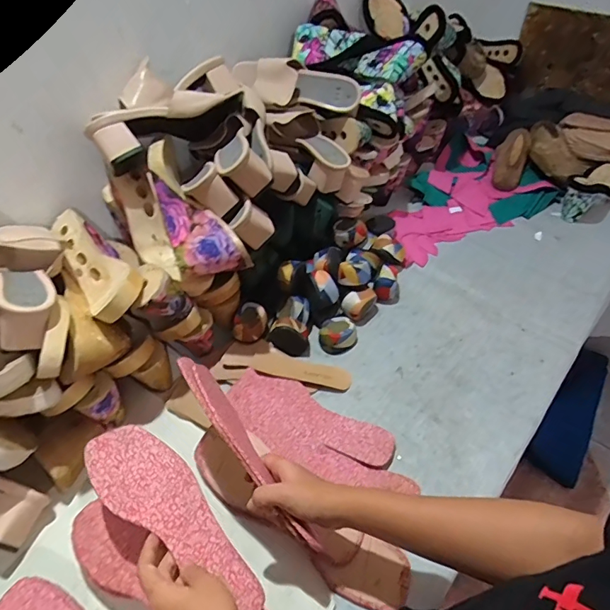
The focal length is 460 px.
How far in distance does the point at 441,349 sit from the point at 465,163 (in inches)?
20.46

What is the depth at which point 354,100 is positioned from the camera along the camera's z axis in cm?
74.4

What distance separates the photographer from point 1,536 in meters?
0.507

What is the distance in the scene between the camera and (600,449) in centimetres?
132.7

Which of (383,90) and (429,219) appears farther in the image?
(429,219)

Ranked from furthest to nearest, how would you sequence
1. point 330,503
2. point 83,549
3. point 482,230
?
1. point 482,230
2. point 83,549
3. point 330,503

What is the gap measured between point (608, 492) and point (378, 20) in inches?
52.16

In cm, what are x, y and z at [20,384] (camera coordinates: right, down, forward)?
(-30.4, 8.5, 48.8)

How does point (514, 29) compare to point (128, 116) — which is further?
point (514, 29)

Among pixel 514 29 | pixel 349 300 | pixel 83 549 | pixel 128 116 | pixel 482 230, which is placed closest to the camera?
pixel 83 549

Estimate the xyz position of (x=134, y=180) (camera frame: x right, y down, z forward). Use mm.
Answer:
(-240, -175, 643)

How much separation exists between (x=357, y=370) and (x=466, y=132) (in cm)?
69.3

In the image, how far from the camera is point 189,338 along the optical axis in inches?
26.30

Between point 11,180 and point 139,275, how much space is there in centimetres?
22.7

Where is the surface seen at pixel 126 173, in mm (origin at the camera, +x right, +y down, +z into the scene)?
(-251, -184, 640)

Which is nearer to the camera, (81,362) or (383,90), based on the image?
(81,362)

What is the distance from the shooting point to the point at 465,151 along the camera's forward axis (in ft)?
3.378

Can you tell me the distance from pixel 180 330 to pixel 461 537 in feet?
1.422

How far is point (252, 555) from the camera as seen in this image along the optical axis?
53.5cm

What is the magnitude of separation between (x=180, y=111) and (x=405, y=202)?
0.560 m

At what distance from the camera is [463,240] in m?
0.902

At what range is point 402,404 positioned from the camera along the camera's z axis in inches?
26.23

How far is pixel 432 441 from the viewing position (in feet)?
2.051
